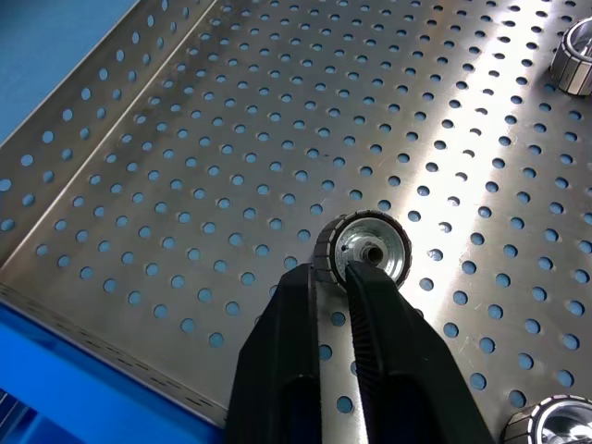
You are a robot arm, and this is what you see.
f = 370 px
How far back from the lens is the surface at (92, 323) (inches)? 6.7
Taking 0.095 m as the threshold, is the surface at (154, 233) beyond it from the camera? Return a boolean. True
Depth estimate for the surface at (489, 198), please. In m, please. 0.184
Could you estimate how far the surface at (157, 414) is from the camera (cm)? 10.8
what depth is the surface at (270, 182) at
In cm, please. 19.5
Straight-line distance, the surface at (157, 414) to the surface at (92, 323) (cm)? 8.3
